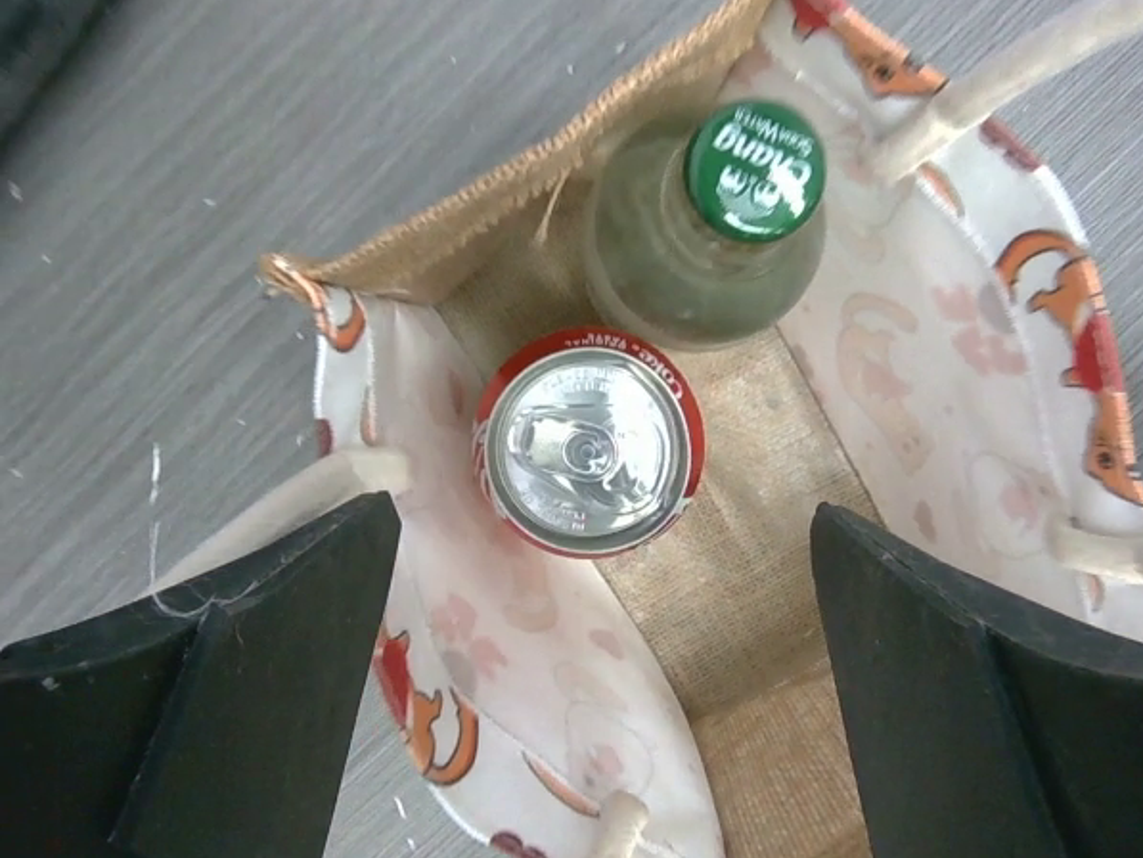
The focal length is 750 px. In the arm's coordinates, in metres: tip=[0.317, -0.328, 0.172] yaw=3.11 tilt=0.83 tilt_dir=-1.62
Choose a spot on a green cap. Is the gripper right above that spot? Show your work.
Green cap: at (755, 161)
Going straight down, the gripper lands at: (599, 483)
Gap right in the picture ≈ 0.028 m
Gap up in the picture ≈ 0.067 m
Picture right, in the arm's axes = (cos(yaw), sin(yaw)) = (cos(3.11), sin(3.11)) = (-1.000, 0.032)
Picture up, in the arm's axes = (-sin(yaw), cos(yaw)) = (-0.032, -1.000)
Move = gap right × picture right + gap up × picture up = 0.028 × (-1.000, 0.032) + 0.067 × (-0.032, -1.000) = (-0.030, -0.066) m
New position = tip + move = (0.317, -0.328) + (-0.030, -0.066) = (0.287, -0.394) m
Distance to move = √((-0.030)² + (-0.066)²) = 0.072 m
Lined up (within 0.02 m)? 0.072 ≥ 0.02, so no
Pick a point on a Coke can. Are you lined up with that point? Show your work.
Coke can: at (588, 443)
Going straight down, the gripper lands at: (599, 483)
Gap right in the picture ≈ -0.003 m
Gap up in the picture ≈ 0.011 m
Picture right, in the arm's axes = (cos(yaw), sin(yaw)) = (cos(3.11), sin(3.11)) = (-1.000, 0.032)
Picture up, in the arm's axes = (-sin(yaw), cos(yaw)) = (-0.032, -1.000)
Move = gap right × picture right + gap up × picture up = -0.003 × (-1.000, 0.032) + 0.011 × (-0.032, -1.000) = (0.003, -0.011) m
New position = tip + move = (0.317, -0.328) + (0.003, -0.011) = (0.320, -0.339) m
Distance to move = √(0.003² + (-0.011)²) = 0.011 m
Lined up (within 0.02 m)? 0.011 < 0.02, so yes
